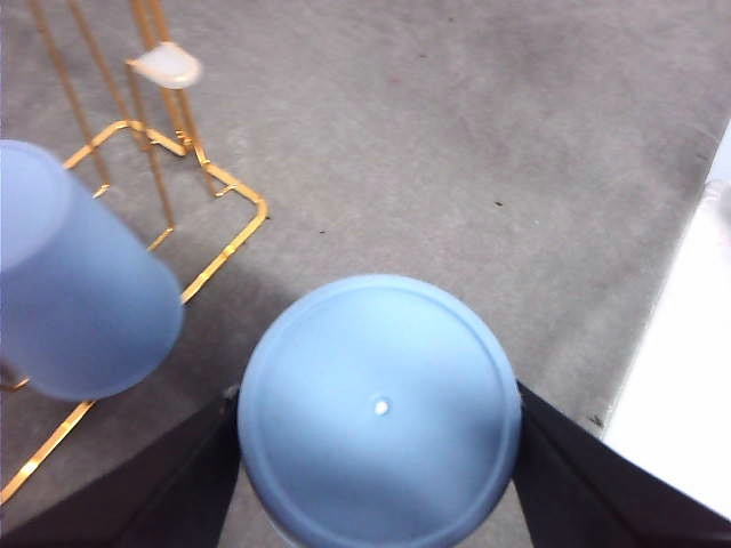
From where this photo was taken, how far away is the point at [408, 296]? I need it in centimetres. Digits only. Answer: 11.4
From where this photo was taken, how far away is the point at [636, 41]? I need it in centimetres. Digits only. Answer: 47.3
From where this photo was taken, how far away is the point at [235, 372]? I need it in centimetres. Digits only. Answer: 30.8
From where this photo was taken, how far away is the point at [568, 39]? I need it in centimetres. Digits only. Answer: 46.6
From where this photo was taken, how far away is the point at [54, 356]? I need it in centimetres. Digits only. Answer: 21.2
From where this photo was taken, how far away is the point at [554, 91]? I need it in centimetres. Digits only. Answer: 43.6
